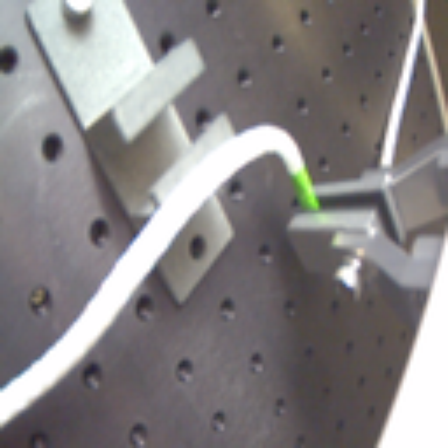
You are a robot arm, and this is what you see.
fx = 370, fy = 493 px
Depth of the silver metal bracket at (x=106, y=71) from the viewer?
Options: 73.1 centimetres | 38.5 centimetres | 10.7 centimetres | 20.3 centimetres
10.7 centimetres
